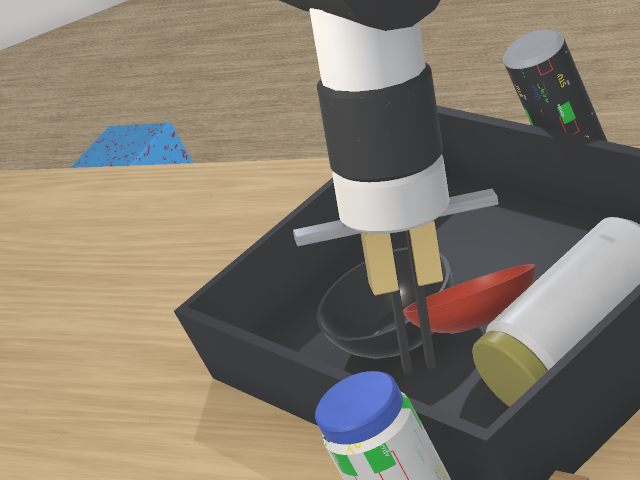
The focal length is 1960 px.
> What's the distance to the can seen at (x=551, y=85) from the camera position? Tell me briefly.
That's 1.59 meters.
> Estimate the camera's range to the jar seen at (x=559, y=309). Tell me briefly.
1.39 meters or so.
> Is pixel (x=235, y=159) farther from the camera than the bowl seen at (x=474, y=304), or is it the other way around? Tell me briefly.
Pixel (x=235, y=159) is more distant.
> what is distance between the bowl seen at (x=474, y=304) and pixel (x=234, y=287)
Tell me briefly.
Looks like 0.29 meters.
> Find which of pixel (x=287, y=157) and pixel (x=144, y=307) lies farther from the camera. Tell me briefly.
Looks like pixel (x=287, y=157).
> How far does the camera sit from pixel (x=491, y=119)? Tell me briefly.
The depth is 1.66 meters.
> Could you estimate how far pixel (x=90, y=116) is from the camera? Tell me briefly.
Depth: 4.43 meters.
